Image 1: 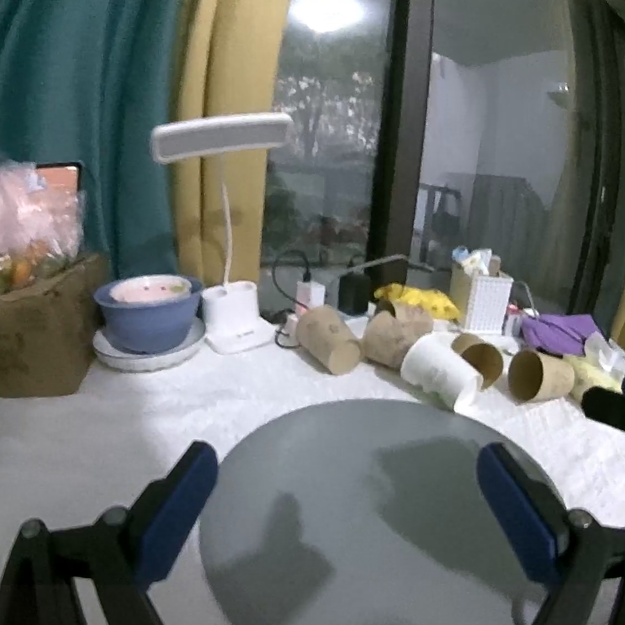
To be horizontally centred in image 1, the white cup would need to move left.
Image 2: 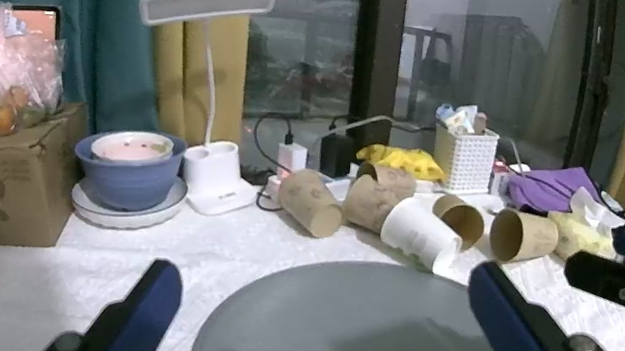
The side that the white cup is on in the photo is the right.
